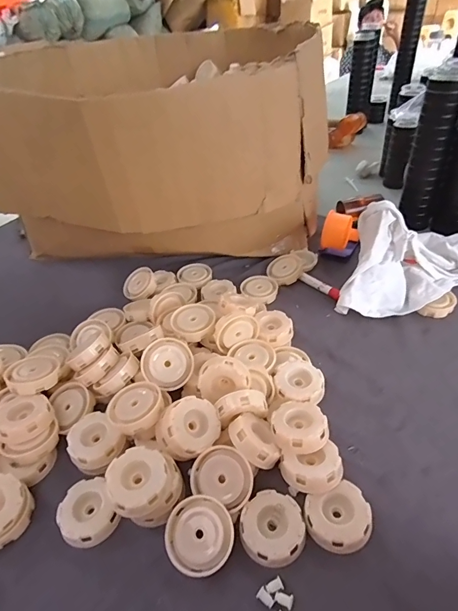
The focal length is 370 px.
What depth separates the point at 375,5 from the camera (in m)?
2.206

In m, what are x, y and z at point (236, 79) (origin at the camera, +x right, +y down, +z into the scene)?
(0.010, -0.327, 0.541)

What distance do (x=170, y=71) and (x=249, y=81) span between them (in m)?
0.581

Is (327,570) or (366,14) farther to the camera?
(366,14)

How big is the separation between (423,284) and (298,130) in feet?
1.085

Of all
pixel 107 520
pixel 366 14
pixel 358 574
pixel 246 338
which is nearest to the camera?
pixel 358 574

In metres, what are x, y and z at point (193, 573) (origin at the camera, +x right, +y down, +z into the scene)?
(-0.034, 0.257, 0.359)

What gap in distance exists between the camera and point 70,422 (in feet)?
1.620

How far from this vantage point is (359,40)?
1188mm

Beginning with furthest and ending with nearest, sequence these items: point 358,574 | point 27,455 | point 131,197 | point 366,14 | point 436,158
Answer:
point 366,14, point 436,158, point 131,197, point 27,455, point 358,574

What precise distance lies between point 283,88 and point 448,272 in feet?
1.389

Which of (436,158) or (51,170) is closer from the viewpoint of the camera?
(51,170)

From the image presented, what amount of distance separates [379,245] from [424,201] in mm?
350

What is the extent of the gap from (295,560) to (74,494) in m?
0.247

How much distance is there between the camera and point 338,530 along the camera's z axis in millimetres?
367

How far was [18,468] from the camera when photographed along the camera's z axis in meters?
0.447

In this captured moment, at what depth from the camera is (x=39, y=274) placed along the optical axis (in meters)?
0.764

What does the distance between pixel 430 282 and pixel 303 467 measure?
40.0 centimetres

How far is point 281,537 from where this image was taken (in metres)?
0.369

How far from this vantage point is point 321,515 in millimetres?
382

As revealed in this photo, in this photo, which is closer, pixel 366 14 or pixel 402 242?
pixel 402 242

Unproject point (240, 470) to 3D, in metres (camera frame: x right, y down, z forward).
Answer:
(0.013, 0.180, 0.408)

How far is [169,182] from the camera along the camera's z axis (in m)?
0.605
